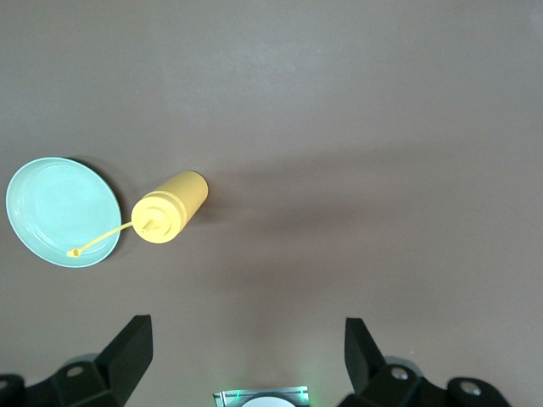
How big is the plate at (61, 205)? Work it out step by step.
Physical span ≈ 19.9 cm
Edges: (20, 168), (107, 255)
Apparent span = √((107 − 20)² + (255 − 168)²) = 123 px
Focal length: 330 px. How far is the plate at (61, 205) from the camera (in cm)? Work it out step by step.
Distance = focal length × physical span / apparent span = 330 × 19.9 / 123 = 53.4 cm
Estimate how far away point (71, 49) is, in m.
0.504
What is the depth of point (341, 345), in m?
0.638
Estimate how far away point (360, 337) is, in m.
0.127
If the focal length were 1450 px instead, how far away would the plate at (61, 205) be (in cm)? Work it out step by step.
Distance = focal length × physical span / apparent span = 1450 × 19.9 / 123 = 234.6 cm
